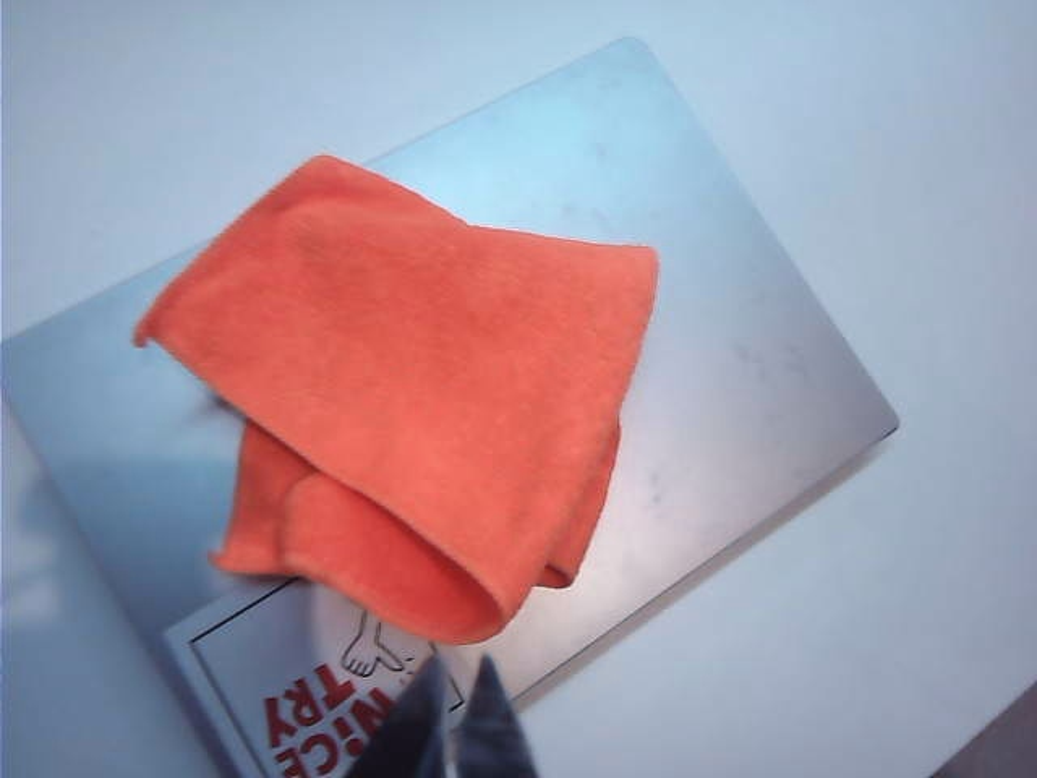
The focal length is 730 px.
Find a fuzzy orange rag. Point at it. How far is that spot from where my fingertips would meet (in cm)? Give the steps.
Where the fingertips would meet: pixel (460, 685), depth ≈ 9.5 cm
Fuzzy orange rag: pixel (426, 368), depth ≈ 28.0 cm
Ahead = object depth − fingertip depth = 28.0 − 9.5 = 18.5 cm
Right of the fingertips ≈ -3.1 cm
Down from the fingertips ≈ -4.6 cm
Straight-line distance = √(ahead² + right² + down²) = √(18.5² + (-3.1)² + (-4.6)²) = 19.3 cm
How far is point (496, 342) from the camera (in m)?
0.280
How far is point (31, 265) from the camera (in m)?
0.323
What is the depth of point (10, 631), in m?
0.294
